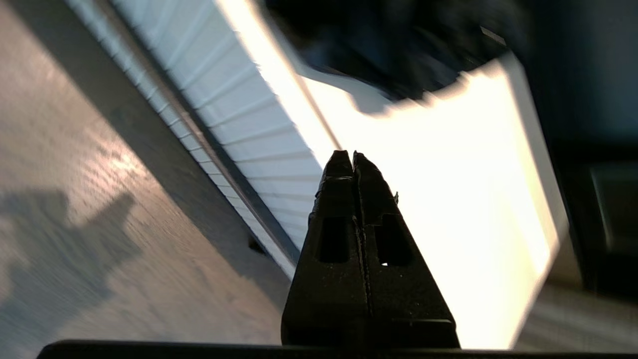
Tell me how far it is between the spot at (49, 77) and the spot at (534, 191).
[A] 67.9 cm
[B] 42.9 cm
A
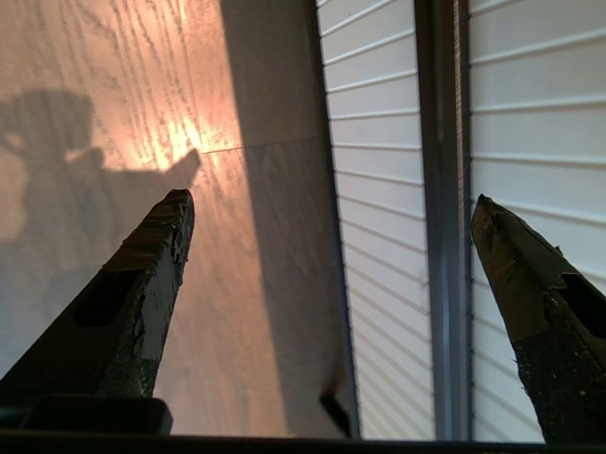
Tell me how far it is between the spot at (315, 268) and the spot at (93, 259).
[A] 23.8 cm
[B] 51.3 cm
A
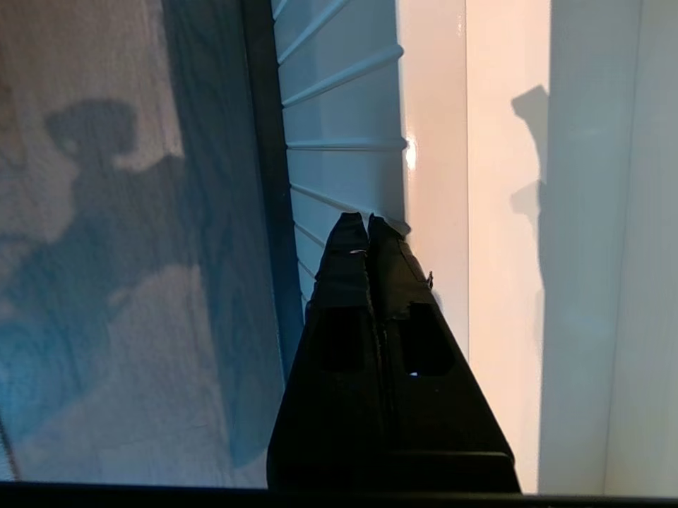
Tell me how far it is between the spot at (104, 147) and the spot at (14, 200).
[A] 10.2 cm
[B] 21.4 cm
A
